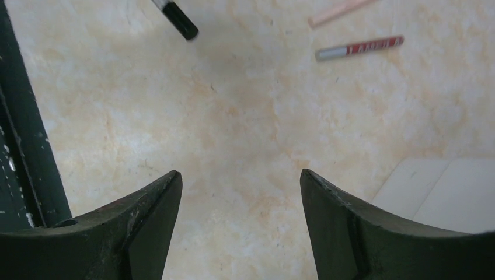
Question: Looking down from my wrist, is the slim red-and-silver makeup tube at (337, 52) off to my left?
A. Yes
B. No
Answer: B

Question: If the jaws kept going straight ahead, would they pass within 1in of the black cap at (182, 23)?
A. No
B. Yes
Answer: A

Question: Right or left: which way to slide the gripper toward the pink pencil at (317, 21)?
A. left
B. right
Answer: B

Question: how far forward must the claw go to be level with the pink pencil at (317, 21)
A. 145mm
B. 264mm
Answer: B

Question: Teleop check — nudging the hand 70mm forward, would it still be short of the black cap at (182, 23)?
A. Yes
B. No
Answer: A

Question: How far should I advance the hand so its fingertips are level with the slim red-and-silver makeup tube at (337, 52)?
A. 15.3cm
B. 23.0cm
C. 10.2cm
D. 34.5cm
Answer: B

